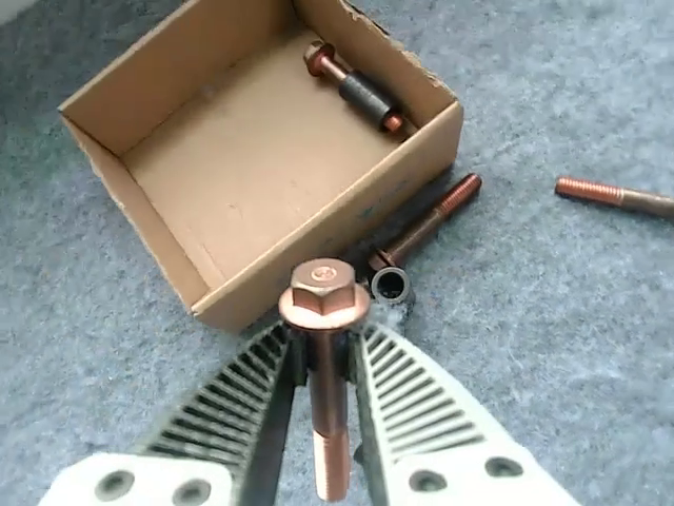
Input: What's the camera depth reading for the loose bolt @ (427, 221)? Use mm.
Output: 242 mm
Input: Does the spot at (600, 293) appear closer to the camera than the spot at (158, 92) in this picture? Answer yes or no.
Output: Yes
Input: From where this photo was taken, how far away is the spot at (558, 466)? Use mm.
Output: 206 mm
